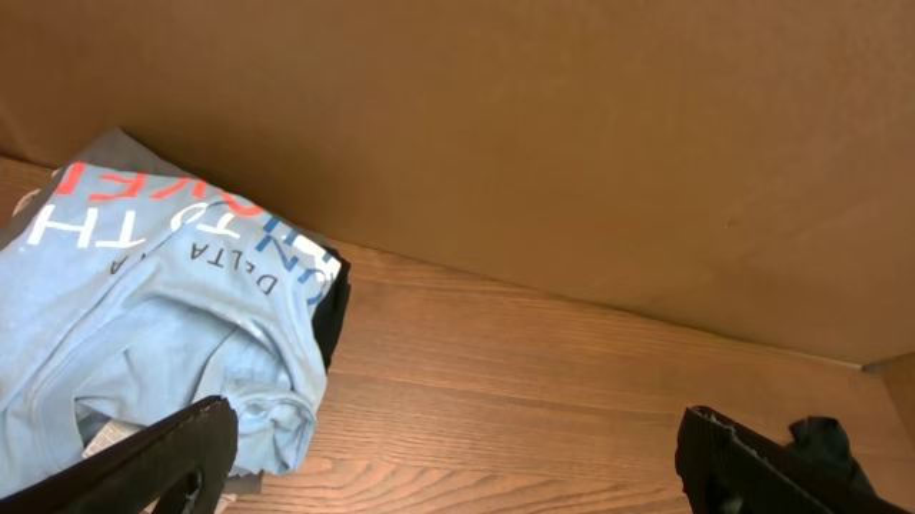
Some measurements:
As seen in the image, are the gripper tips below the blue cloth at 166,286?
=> Yes.
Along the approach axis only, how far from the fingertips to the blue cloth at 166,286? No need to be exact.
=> 20 cm forward.
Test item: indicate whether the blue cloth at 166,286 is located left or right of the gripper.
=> I'm going with left.
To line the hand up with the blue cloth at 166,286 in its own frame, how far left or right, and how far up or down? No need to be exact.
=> It's 20 cm left and 8 cm down in the gripper's frame.
